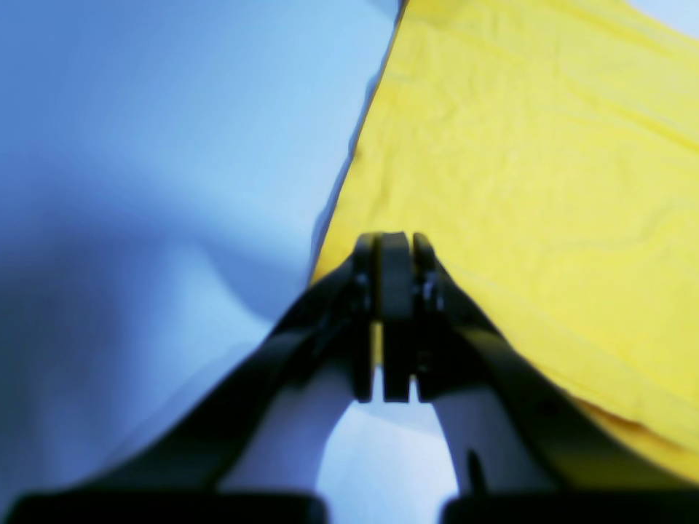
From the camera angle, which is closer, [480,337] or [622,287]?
[480,337]

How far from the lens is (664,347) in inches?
9.72

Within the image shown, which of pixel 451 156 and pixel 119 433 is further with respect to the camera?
pixel 451 156

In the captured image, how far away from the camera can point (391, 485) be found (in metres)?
0.195

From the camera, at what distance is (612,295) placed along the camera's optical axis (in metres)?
0.256

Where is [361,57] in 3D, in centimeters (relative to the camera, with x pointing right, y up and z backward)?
(1.0, 15.4, -29.9)

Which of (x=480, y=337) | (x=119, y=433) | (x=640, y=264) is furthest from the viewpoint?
(x=640, y=264)

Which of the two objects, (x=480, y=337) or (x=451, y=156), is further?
(x=451, y=156)

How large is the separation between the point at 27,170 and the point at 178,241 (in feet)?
0.293

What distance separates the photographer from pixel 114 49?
0.886 ft

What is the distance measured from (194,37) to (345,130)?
0.122 meters

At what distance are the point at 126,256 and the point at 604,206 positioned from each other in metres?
0.318

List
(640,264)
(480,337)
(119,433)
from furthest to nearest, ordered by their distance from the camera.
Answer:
(640,264) > (119,433) > (480,337)

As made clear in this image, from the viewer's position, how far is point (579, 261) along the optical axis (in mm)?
261

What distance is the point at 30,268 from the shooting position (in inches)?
8.38

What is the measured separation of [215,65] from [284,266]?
15.2 cm

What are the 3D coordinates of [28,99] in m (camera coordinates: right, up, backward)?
(-0.185, 0.095, -0.248)

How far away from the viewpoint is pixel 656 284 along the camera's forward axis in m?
0.263

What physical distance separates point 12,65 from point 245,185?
0.514 ft

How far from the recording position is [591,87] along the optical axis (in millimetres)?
325

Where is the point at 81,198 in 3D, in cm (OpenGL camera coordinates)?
(-14.4, 3.5, -23.0)

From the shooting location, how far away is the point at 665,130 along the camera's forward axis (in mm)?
321

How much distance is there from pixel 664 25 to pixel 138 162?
1.667ft
